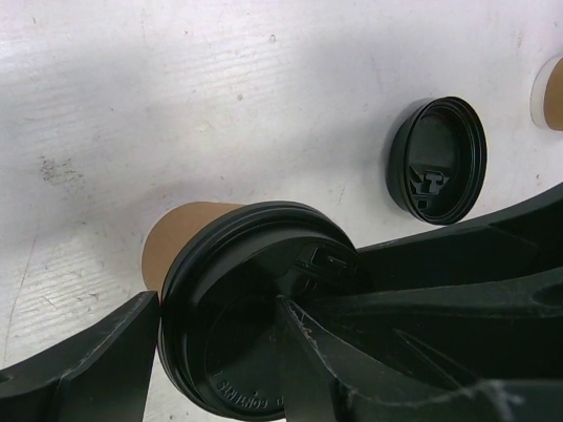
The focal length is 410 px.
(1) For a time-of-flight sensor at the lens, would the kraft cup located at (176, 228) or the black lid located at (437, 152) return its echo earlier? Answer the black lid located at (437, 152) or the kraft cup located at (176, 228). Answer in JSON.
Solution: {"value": "the kraft cup"}
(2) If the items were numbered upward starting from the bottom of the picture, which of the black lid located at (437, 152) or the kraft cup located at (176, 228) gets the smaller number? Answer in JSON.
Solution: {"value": "the kraft cup"}
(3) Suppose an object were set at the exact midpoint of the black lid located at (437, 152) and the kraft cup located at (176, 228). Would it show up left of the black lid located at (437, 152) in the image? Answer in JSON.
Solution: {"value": "yes"}
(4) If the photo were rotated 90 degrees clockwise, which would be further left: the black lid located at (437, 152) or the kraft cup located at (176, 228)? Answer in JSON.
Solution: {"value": "the kraft cup"}
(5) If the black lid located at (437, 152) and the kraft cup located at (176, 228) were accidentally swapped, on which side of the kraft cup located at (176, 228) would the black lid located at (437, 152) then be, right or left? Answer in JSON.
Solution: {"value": "left"}
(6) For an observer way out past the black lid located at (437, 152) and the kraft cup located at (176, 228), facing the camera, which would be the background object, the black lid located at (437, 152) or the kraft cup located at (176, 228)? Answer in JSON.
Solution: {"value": "the kraft cup"}
